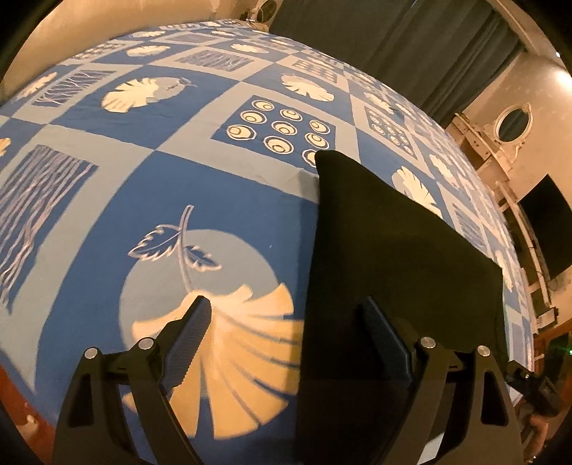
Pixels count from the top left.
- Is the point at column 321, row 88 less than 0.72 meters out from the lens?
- Yep
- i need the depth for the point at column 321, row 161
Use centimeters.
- Roughly 19.4 centimeters
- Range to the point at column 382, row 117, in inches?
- Roughly 19.4 inches
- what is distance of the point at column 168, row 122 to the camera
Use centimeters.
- Roughly 20.2 centimeters
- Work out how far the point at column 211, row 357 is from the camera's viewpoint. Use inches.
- Roughly 4.3 inches
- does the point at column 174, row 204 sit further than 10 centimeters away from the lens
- Yep
